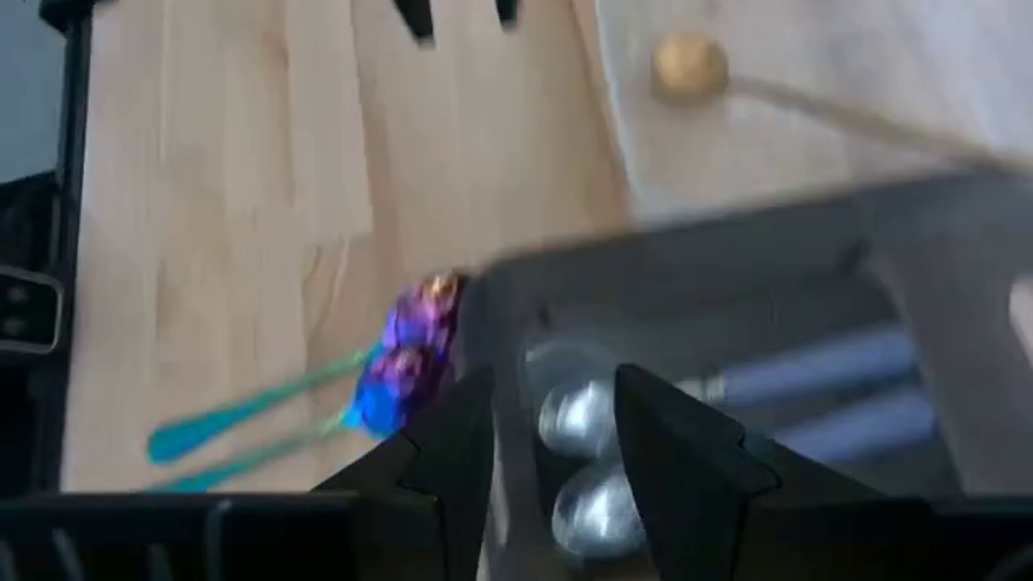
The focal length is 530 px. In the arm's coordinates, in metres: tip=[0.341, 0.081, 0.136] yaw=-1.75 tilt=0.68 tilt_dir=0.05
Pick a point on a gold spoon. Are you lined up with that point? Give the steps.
Gold spoon: pixel (691, 65)
Spot straight below the gripper: (590, 419)
Gap right in the picture ≈ 0.062 m
Gap up in the picture ≈ 0.186 m
Picture right, in the arm's axes = (cos(yaw), sin(yaw)) = (cos(-1.75), sin(-1.75)) = (-0.178, -0.984)
Picture up, in the arm's axes = (-sin(yaw), cos(yaw)) = (0.984, -0.178)
Move = gap right × picture right + gap up × picture up = 0.062 × (-0.178, -0.984) + 0.186 × (0.984, -0.178) = (0.172, -0.094) m
New position = tip + move = (0.341, 0.081) + (0.172, -0.094) = (0.513, -0.013) m
Length of the move = √(0.172² + (-0.094)²) = 0.196 m
Lined up (within 0.02 m)? 0.196 ≥ 0.02, so no
